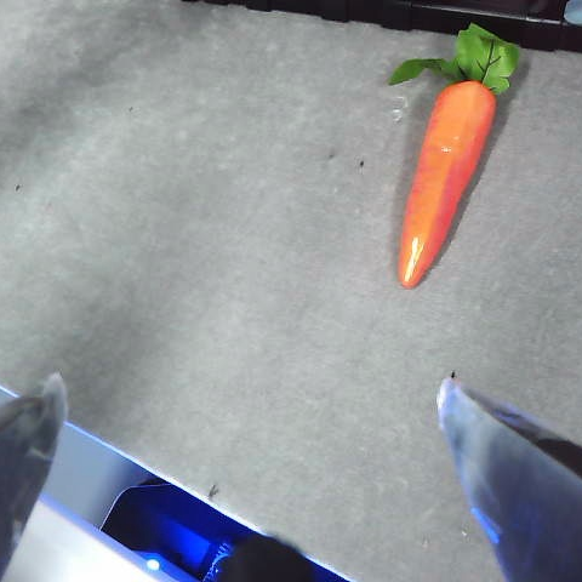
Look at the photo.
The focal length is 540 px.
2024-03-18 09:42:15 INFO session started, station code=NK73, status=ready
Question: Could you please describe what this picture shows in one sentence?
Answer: A carrot with green leaves lies on a grey surface, with the tips of a gripper visible at the lower edges of the view.

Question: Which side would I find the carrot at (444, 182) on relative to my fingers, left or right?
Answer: right

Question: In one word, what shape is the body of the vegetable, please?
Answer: Tapered

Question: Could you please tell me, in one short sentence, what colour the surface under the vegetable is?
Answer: The surface is grey.

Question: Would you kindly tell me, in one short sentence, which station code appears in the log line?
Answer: The station code is NK73.

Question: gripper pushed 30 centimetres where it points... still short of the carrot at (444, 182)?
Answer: no

